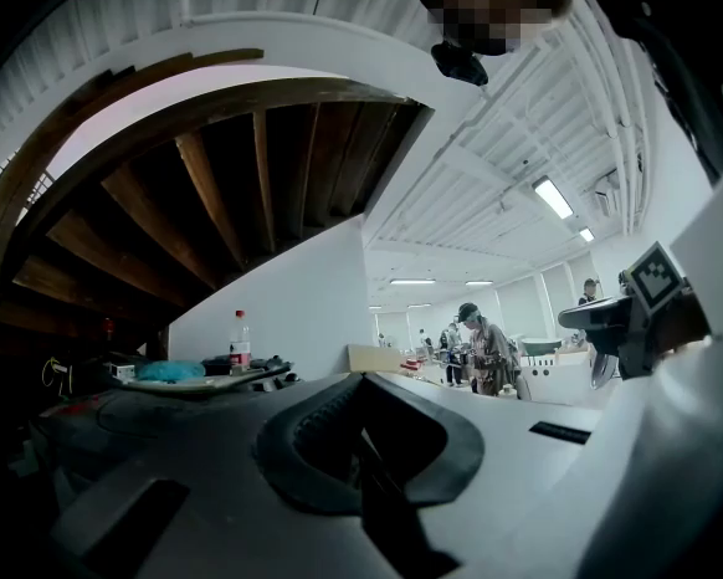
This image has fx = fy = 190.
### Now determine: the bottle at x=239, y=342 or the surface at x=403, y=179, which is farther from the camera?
The surface at x=403, y=179 is further away.

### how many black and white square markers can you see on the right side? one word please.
one

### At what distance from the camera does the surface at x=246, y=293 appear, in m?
The depth is 1.36 m.

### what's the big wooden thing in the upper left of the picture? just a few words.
underside of a curved staircase

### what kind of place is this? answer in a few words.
a big white indoor workspace

